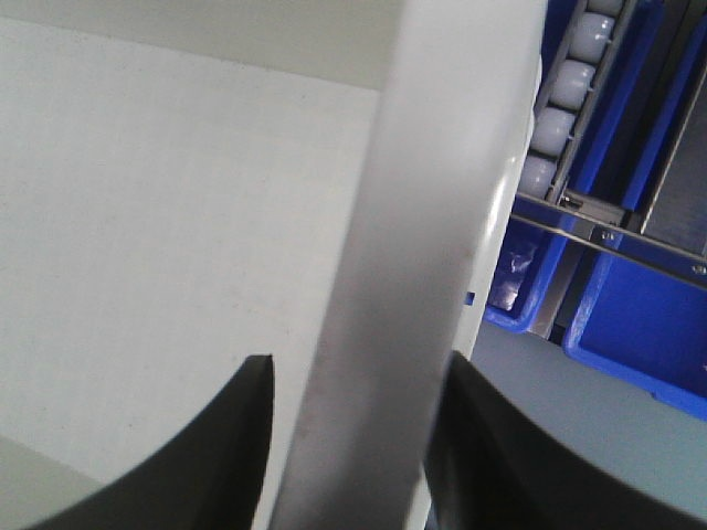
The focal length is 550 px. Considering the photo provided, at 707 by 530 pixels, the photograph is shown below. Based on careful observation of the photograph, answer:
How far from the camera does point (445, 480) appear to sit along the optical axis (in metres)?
0.110

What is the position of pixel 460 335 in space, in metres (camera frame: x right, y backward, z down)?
(0.042, -0.217, 0.035)

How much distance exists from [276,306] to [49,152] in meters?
0.179

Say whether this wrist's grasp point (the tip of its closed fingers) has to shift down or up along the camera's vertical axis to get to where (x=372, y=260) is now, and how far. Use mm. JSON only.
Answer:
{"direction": "up", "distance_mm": 28}

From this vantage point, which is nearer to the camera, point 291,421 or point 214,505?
point 214,505

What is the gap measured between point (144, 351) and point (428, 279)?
28.6cm

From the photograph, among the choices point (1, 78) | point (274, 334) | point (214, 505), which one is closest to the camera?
point (214, 505)

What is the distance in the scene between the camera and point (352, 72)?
0.286 m

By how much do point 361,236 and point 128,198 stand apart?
0.945ft

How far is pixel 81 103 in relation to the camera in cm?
34.1

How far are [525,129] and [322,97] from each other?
0.389 feet

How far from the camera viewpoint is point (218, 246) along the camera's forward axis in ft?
1.032

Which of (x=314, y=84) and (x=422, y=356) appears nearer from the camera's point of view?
(x=422, y=356)

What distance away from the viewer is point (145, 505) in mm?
62

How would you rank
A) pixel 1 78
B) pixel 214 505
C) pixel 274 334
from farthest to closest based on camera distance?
1. pixel 1 78
2. pixel 274 334
3. pixel 214 505

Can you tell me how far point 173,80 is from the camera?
1.067ft

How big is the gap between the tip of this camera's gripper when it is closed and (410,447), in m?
0.041

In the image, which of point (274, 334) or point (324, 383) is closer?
point (324, 383)

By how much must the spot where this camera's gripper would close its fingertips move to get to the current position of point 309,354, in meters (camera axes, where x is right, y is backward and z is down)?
(-0.027, -0.208, 0.035)

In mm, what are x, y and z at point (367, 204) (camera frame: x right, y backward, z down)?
(2, -77, -6)

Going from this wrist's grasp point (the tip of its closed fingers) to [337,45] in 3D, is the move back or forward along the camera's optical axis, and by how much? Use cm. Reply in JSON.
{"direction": "forward", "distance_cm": 13.1}

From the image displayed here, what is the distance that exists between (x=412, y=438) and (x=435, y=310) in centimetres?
1.9

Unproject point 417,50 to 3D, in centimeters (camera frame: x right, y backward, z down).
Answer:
(0.9, -7.6, -2.7)

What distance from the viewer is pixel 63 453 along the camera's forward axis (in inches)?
13.40

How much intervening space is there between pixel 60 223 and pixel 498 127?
334 mm

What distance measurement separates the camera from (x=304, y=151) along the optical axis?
30.4 cm

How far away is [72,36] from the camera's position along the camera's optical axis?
354 millimetres
